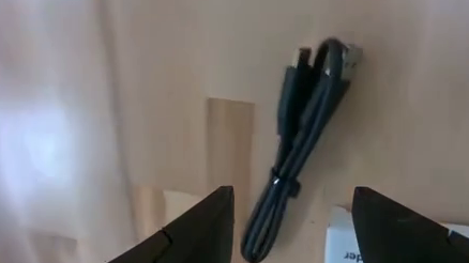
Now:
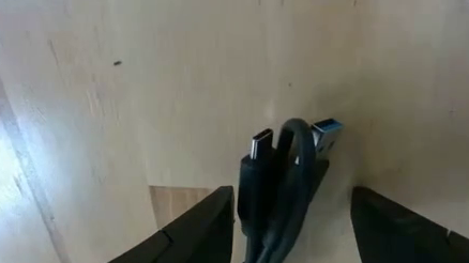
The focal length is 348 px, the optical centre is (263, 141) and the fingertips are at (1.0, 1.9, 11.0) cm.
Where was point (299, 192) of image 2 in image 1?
[327, 99]
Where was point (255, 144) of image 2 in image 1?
[297, 55]
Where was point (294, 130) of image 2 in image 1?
[329, 47]
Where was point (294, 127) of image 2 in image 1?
[329, 44]
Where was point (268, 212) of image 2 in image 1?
[300, 112]
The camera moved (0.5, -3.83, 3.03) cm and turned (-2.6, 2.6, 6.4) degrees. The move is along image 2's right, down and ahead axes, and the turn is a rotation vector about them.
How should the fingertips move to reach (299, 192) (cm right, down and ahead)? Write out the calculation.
Same point in image 1: (327, 99)
Lens distortion: small
With the camera's turn undone = (327, 99) rotated by (2.6, -2.6, -6.4) degrees = (305, 77)
Shift in y = 77 - 192 = -115 px
Pixels from centre = 77 - 141 = -64 px
Depth = (focal length · move down - pixels from centre · move ahead) / shift = (348 · (-3.83) - (-64) · 3.03) / (-115) = (-1332.84 - (-193.92)) / (-115) = -1138.92 / (-115) = 9.9 cm
Right of the camera = (x - centre x) · depth / focal length = (299 - 263) · 9.9 / 348 = 1.0 cm
Down from the camera = (y - centre y) · depth / focal length = (192 - 141) · 9.9 / 348 = 1.5 cm
From the fingertips = (right, down, depth) - fingertips = (1.0, 1.5, 9.9) - (1.0, 1.9, 11.0) = (0.0, -0.4, -1.1) cm
Between the fingers? yes
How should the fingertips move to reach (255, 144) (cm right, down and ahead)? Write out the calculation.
Same point in image 1: (297, 55)
Lens distortion: small
With the camera's turn undone = (297, 55) rotated by (2.6, -2.6, -6.4) degrees = (271, 36)
Shift in y = 36 - 144 = -108 px
Pixels from centre = 36 - 141 = -105 px
Depth = (focal length · move down - pixels from centre · move ahead) / shift = (348 · (-3.83) - (-105) · 3.03) / (-108) = (-1332.84 - (-318.15)) / (-108) = -1014.69 / (-108) = 9.4 cm
Right of the camera = (x - centre x) · depth / focal length = (255 - 263) · 9.4 / 348 = -0.2 cm
Down from the camera = (y - centre y) · depth / focal length = (144 - 141) · 9.4 / 348 = 0.1 cm
From the fingertips = (right, down, depth) - fingertips = (-0.2, 0.1, 9.4) - (1.0, 1.9, 11.0) = (-1.2, -1.8, -1.6) cm
Between the fingers? no
